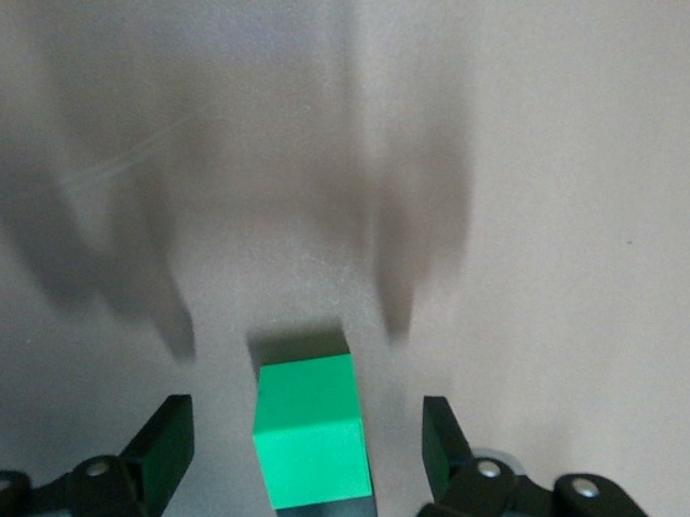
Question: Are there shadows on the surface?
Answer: Yes, there are shadows on the surface.

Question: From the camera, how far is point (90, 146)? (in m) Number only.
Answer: 0.139

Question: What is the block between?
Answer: The two black gripper fingers.

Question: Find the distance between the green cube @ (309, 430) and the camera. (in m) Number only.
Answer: 0.140

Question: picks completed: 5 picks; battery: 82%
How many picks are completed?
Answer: 5 picks are completed.

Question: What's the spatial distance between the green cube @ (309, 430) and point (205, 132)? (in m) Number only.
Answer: 0.094

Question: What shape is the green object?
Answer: A cube.

